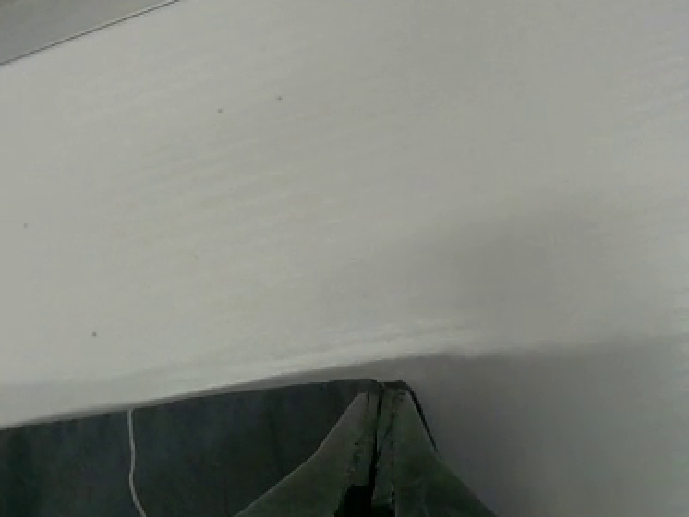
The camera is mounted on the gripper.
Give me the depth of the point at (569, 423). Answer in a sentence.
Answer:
Along the camera's viewing axis, the point at (569, 423) is 168 millimeters out.
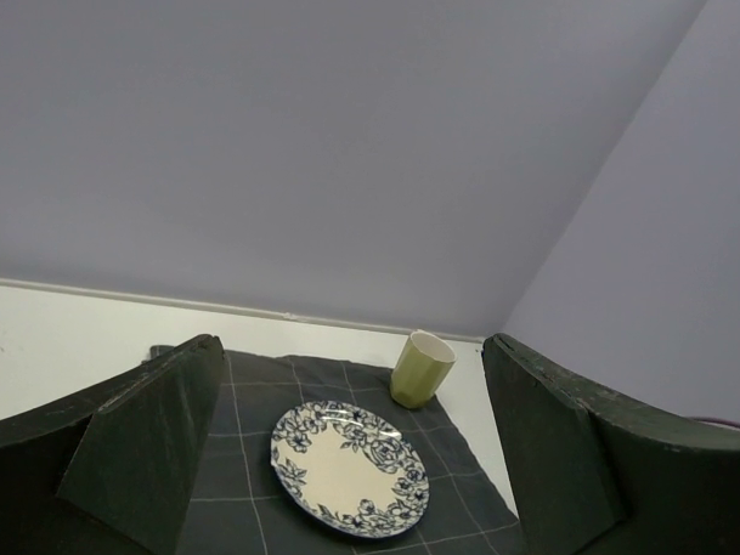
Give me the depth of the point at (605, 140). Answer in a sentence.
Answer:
Along the camera's viewing axis, the point at (605, 140) is 985 millimeters out.
